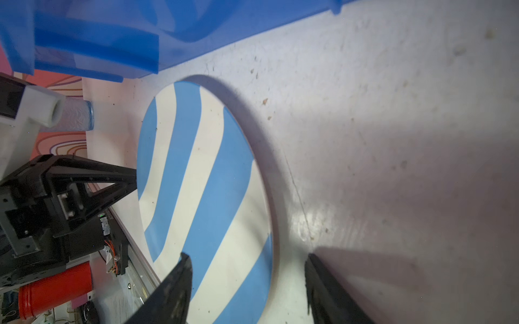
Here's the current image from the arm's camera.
Input: Compute the distance between the fingertips and the blue-white striped plate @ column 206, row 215. (in centimeters)
Output: 6.0 centimeters
